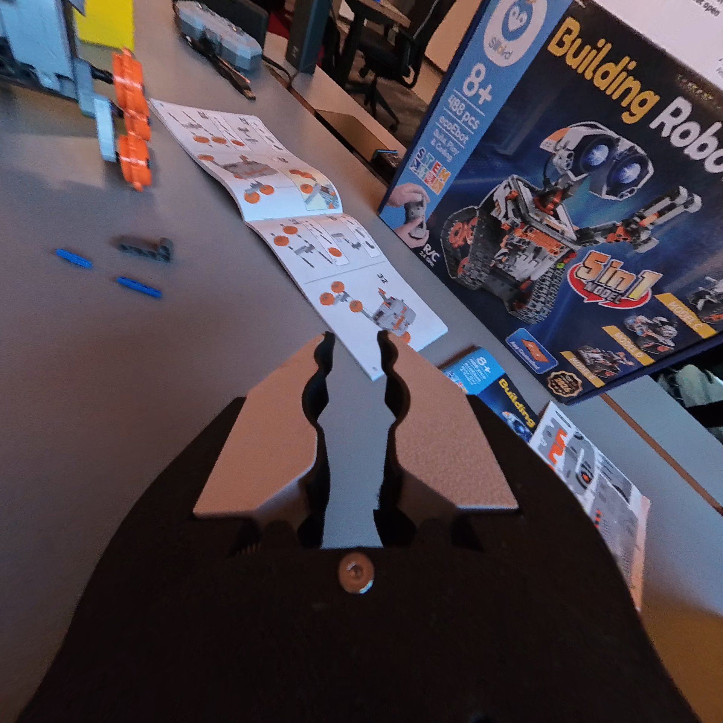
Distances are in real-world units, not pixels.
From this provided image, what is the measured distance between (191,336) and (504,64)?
0.327m

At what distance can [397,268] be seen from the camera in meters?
0.342

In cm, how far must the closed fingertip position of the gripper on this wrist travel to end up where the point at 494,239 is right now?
23.3

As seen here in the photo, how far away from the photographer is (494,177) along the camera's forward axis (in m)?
0.285

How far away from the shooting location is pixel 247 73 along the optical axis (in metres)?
0.449

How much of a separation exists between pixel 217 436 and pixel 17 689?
12.2cm

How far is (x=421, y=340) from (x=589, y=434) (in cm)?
21.6

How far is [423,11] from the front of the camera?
2.266m

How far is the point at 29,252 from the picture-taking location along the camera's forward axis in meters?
0.181

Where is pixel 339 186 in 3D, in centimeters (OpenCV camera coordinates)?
(-2.8, -22.2, 38.6)

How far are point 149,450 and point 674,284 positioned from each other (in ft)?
1.234

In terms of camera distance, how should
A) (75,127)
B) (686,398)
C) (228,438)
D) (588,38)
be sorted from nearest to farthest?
(228,438) → (588,38) → (75,127) → (686,398)

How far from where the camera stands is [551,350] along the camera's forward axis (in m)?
0.316

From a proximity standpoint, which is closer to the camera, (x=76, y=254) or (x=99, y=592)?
(x=99, y=592)

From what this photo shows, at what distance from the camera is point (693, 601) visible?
0.260m

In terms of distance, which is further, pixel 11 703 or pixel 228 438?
pixel 11 703

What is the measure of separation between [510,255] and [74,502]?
0.364 m

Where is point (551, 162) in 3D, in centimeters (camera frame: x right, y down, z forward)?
(16.0, -16.7, 25.4)

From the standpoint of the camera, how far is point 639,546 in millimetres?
266

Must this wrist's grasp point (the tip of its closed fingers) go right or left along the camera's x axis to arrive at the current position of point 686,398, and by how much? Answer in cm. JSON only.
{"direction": "right", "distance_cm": 229.5}

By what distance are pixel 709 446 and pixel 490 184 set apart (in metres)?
0.500

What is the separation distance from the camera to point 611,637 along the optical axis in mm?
46

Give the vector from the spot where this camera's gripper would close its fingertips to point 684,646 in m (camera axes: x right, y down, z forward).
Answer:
(0.247, 0.230, 0.077)

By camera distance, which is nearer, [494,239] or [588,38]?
[588,38]

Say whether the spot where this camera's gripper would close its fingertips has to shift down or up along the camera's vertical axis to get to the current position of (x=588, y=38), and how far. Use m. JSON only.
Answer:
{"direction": "up", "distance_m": 0.215}

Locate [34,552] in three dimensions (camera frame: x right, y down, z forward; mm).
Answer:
(-130, 76, 120)

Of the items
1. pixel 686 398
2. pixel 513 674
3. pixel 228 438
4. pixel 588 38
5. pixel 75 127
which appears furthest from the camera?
pixel 686 398
